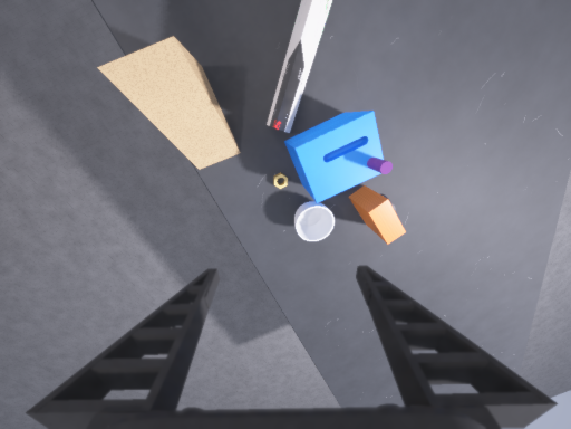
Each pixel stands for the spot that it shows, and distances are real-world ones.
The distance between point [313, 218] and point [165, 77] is 25.4 centimetres.
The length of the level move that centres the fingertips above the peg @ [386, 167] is 12.5 centimetres.
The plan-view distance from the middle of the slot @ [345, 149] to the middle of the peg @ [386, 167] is 3.8 centimetres.
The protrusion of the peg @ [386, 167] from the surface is 2.8 centimetres.
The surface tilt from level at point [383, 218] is 0 degrees.
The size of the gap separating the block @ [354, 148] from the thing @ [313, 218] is 2.1 centimetres.
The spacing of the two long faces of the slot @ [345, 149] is 1.0 centimetres.
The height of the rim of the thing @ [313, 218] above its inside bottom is 3.4 centimetres.
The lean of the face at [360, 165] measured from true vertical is 90 degrees.
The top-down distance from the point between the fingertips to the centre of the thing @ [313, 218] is 10.7 centimetres.
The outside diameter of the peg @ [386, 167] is 1.4 centimetres.
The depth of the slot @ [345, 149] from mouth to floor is 1.2 centimetres.
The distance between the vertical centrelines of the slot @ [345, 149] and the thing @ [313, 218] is 11.2 centimetres.
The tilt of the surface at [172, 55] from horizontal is 43 degrees.
